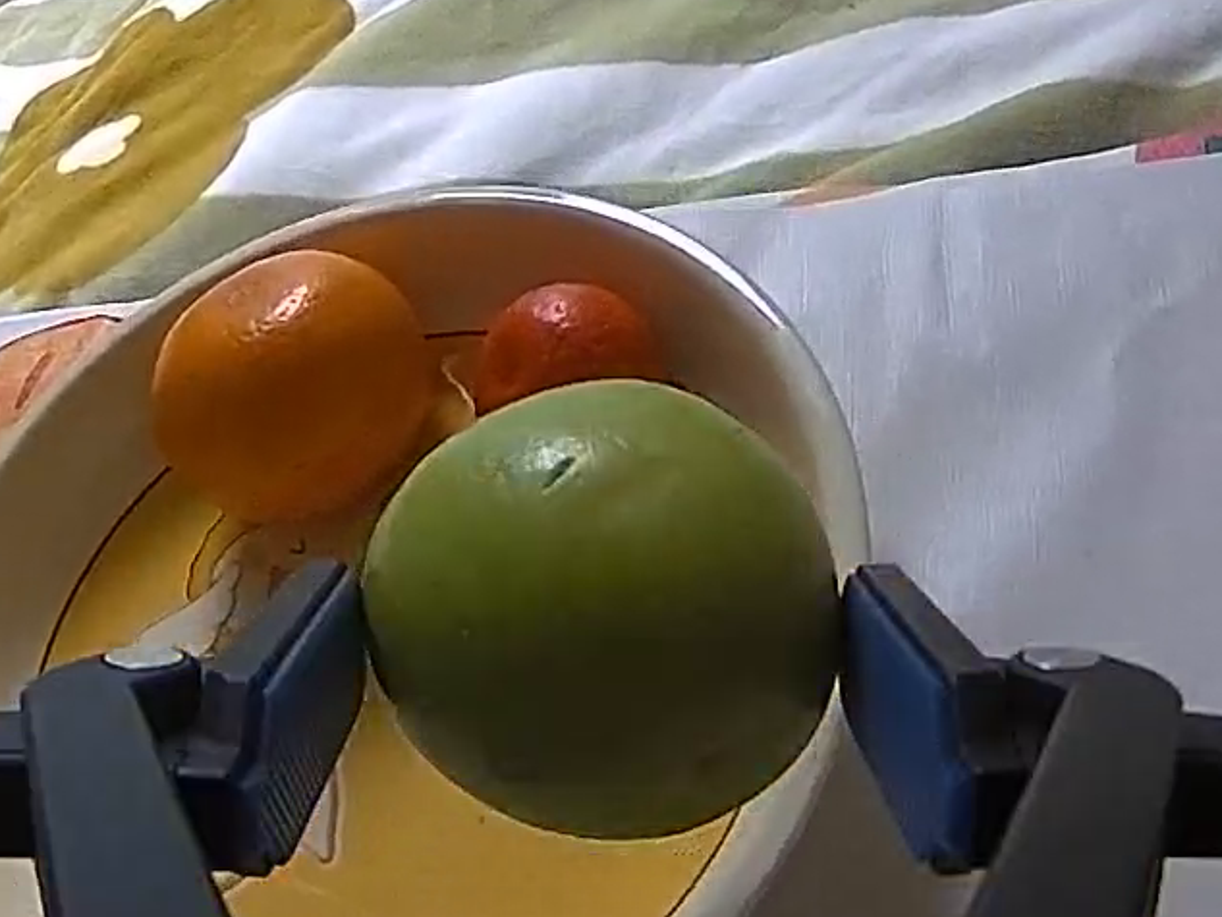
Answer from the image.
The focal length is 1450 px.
Side to side, the width of the green fruit @ <595, 583> is about 4.4 centimetres.
Measured from the camera, the closer of the green fruit @ <595, 583> and the orange @ <296, 383> is the green fruit.
